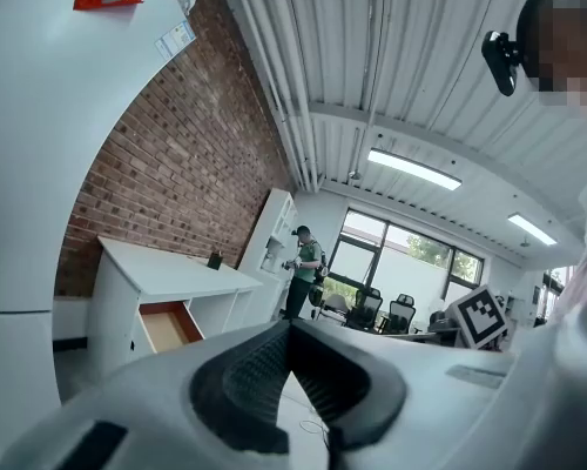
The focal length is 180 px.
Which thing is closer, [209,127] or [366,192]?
[209,127]

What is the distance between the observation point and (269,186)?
97.18 inches

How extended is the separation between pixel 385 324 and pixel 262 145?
3351 mm

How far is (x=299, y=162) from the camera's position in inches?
108.42

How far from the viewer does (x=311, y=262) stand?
7.764 ft

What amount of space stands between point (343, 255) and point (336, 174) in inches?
64.64

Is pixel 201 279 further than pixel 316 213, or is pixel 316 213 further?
pixel 316 213

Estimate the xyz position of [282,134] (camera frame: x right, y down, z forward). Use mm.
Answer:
(-142, -1344, 2164)

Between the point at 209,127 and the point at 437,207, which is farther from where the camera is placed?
the point at 437,207

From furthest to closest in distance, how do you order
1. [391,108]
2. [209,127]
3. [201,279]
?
[391,108]
[209,127]
[201,279]

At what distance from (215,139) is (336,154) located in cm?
206.6

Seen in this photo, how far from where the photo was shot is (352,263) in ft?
11.553

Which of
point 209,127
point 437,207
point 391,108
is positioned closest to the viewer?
point 209,127

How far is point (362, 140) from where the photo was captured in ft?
7.182

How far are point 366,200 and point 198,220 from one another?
3017mm

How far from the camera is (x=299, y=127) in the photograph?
218.2 cm

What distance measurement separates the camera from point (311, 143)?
2.128 m

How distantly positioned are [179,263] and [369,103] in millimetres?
2387

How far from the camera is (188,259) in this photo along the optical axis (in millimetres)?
1284

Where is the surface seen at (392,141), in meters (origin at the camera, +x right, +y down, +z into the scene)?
(1.284, -1.199, 1.958)

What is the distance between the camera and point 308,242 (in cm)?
249.8

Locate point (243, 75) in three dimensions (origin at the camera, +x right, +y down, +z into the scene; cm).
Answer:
(-42.4, -139.5, 119.3)

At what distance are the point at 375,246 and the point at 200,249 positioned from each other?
3226mm
